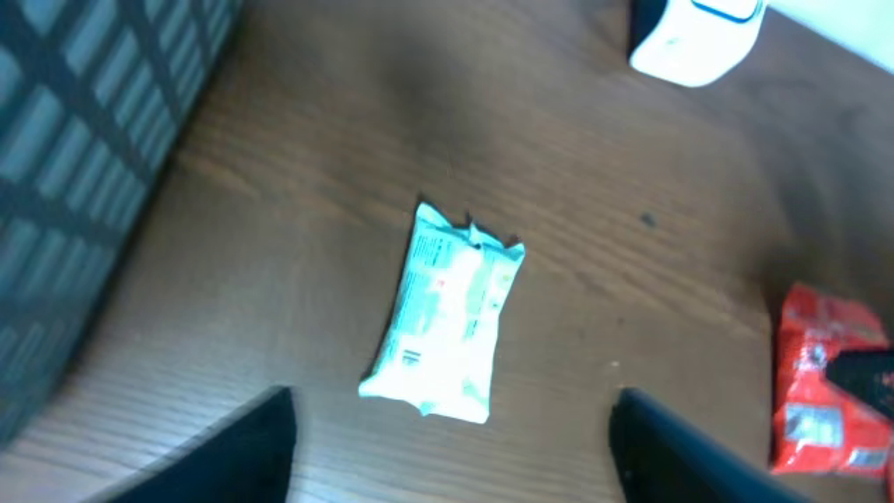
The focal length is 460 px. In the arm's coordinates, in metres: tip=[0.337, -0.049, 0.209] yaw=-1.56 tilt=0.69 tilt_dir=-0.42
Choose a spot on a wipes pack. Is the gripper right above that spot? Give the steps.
Wipes pack: at (433, 369)
Spot straight below the gripper: (340, 351)
Error right in the image ≈ 0.057 m
Error up in the image ≈ -0.011 m
Image right, in the arm's axes = (cos(yaw), sin(yaw)) = (cos(-1.56), sin(-1.56)) = (0.011, -1.000)
Image up, in the arm's axes = (-sin(yaw), cos(yaw)) = (1.000, 0.011)
Move = error right * image right + error up * image up = 0.057 * (0.011, -1.000) + (-0.011) * (1.000, 0.011) = (-0.010, -0.057) m
New position = tip + move = (0.337, -0.049) + (-0.010, -0.057) = (0.327, -0.106) m
Distance to move = sqrt((-0.010)^2 + (-0.057)^2) = 0.058 m
Lined up (within 0.02 m)? 0.058 >= 0.02, so no
